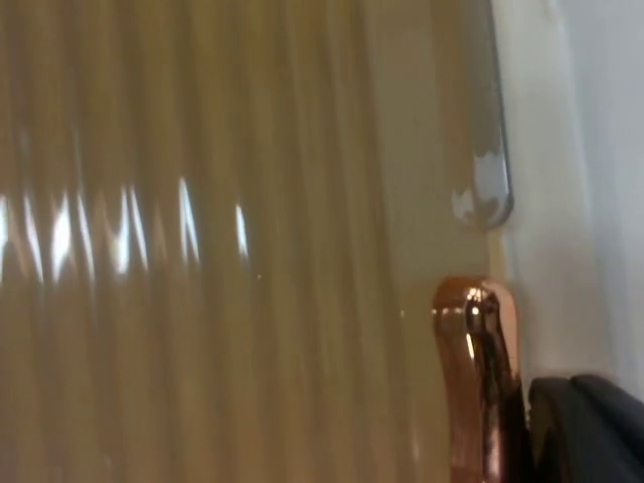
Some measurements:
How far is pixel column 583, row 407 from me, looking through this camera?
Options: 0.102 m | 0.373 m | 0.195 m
0.102 m

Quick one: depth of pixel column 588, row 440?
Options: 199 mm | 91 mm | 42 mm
91 mm

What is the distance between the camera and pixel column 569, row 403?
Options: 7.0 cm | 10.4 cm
10.4 cm

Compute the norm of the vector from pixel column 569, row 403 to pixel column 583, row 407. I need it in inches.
0.1 in

